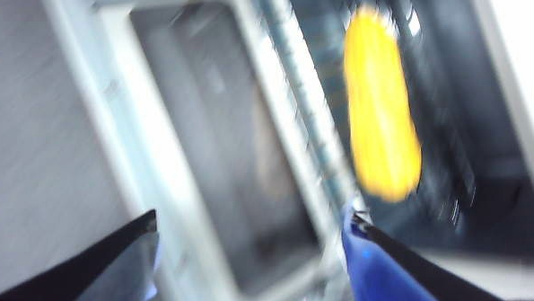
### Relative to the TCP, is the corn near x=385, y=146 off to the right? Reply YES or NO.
YES.

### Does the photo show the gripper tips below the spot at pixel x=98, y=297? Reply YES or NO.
NO.

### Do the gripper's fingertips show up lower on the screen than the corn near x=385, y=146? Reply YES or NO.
YES.

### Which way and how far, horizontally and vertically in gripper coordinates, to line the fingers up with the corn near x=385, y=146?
Right: 9.1 centimeters, then down: 3.1 centimeters.

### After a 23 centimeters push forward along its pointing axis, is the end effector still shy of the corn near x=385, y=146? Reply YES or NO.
NO.

